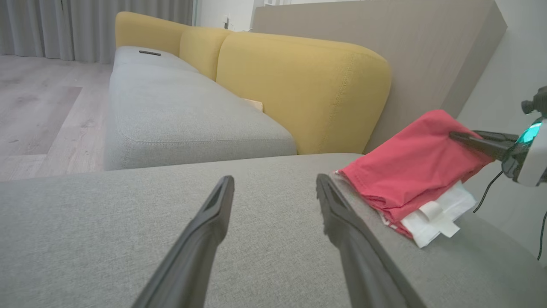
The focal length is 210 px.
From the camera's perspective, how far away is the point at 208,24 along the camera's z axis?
2465mm

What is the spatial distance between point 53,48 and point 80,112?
2.147 metres

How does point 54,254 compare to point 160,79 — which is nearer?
point 54,254

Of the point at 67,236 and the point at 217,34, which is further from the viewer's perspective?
the point at 217,34

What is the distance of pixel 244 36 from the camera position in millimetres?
1241

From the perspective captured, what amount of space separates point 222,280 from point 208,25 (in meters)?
2.976

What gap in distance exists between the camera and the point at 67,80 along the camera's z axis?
1.807m

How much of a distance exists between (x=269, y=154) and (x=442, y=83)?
0.630 metres

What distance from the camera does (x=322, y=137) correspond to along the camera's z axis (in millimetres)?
762

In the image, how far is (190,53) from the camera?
1968mm

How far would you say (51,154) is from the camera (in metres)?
0.868

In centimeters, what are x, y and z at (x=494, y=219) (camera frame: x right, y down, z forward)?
(87.9, 22.4, 78.4)

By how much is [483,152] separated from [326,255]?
290mm

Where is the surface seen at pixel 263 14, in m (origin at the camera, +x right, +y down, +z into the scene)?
(-0.071, -1.108, 1.532)

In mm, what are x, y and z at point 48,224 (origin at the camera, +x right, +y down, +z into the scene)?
(-226, 62, 198)

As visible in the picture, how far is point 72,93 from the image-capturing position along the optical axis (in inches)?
61.01

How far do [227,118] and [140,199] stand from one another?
45.8cm

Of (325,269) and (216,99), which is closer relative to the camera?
(325,269)

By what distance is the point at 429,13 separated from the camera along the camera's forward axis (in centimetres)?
68.8

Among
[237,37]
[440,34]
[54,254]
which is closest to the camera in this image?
[54,254]

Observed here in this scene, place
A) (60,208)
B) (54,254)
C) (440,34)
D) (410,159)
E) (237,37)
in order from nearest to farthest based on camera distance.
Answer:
(54,254) < (60,208) < (410,159) < (440,34) < (237,37)

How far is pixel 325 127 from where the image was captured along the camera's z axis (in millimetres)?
744

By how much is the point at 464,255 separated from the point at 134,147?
0.672m
